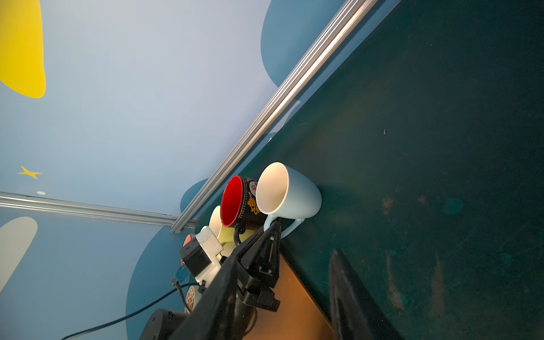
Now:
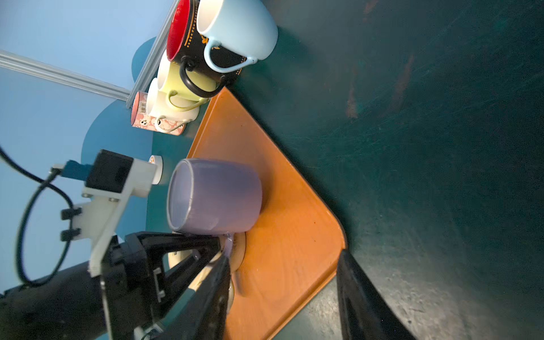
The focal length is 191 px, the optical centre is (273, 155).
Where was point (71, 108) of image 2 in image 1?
[128, 241]
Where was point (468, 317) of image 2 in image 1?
out of view
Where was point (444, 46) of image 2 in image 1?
[464, 261]
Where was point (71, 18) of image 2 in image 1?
[146, 178]
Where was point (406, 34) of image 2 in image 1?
[426, 238]
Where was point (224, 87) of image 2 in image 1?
hidden
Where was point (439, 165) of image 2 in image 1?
out of view
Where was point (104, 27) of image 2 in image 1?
[167, 179]
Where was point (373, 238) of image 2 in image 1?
out of view
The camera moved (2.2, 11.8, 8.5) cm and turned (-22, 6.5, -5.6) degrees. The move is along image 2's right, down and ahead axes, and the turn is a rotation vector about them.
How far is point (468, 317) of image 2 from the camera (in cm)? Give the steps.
Match in image 1: out of view, so can't triangulate
Depth by eye: about 13.0 cm
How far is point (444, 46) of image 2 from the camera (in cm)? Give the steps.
Match in image 1: (464, 261)
Lens distortion: small, but non-square pixels can throw off triangulation
Depth by eye: about 15.7 cm
